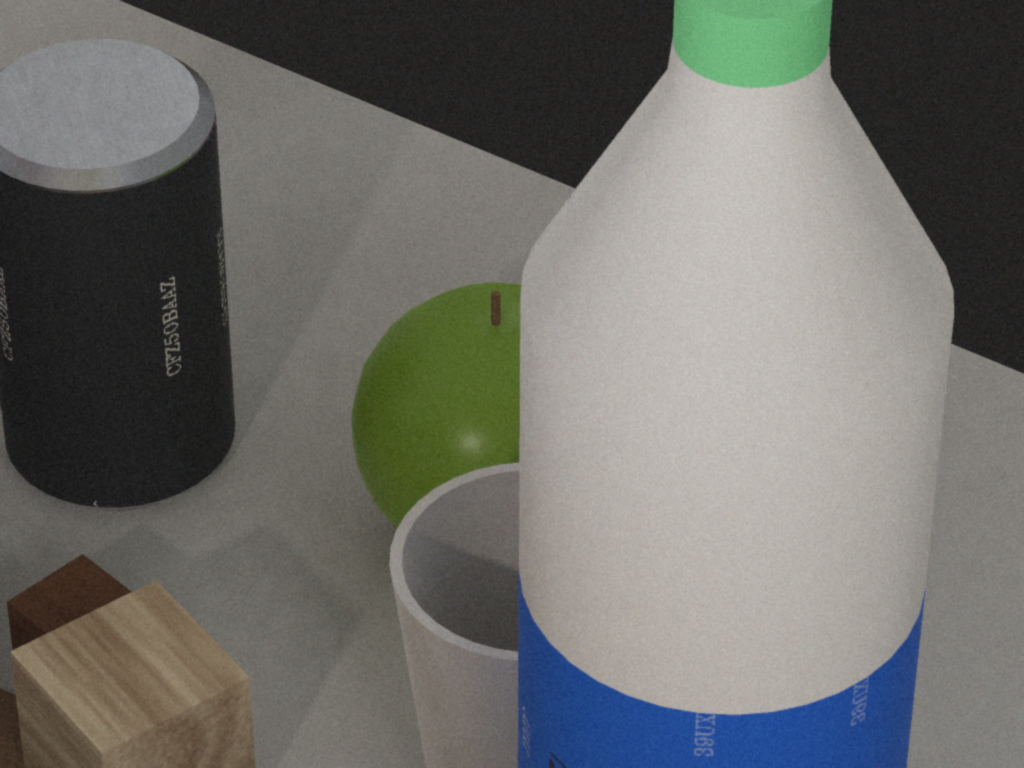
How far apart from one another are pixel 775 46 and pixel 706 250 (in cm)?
4.3

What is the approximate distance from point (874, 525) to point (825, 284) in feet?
0.194

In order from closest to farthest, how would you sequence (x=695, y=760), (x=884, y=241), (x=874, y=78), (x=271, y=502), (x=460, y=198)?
(x=884, y=241) < (x=695, y=760) < (x=271, y=502) < (x=460, y=198) < (x=874, y=78)

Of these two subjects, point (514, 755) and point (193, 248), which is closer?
point (514, 755)

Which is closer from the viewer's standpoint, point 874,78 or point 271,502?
point 271,502

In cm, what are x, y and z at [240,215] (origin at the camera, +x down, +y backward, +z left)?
(-5.2, -114.6, 8.4)

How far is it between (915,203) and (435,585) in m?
1.426

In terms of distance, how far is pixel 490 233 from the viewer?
1.139 m

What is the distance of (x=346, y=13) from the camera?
2467 millimetres

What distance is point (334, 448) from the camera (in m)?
1.065

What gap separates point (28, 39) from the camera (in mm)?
1215

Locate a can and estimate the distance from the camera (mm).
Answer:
(112, 276), 984 mm

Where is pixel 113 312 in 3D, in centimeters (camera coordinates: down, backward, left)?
(-1.9, -99.2, 10.7)

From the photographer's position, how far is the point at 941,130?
2.371 m

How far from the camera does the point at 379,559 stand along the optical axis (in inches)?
40.55

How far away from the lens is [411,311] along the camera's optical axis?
1.013 m

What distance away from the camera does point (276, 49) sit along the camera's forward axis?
243.6cm

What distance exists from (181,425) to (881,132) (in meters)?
1.392
